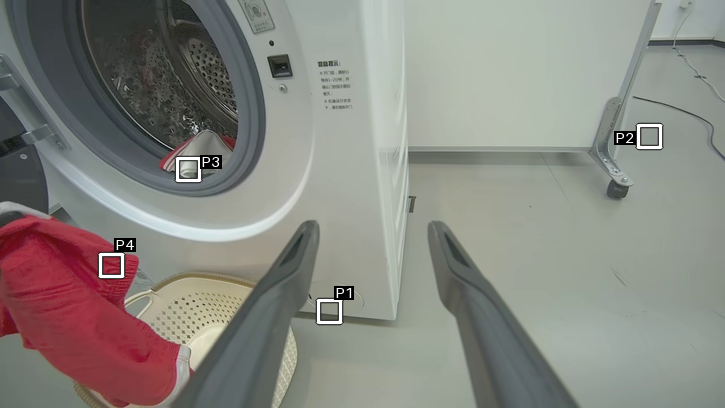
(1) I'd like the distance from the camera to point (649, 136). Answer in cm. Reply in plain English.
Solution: Point (649, 136) is at a depth of 101.7 centimeters.
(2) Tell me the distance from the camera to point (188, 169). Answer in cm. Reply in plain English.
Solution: Point (188, 169) sits 41.4 centimeters from the camera.
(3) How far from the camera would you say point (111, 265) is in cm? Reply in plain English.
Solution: The camera's distance to point (111, 265) comes out to 25.8 centimeters.
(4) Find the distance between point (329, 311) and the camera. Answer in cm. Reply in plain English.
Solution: Judging by eye, point (329, 311) is 55.1 centimeters from the camera.
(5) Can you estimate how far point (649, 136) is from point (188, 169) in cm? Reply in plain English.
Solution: The 3D distance between point (188, 169) and point (649, 136) comes to 152.5 centimeters.
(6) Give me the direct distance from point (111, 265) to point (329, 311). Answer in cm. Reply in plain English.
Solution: Point (111, 265) and point (329, 311) sit about 36.7 centimeters from each other.
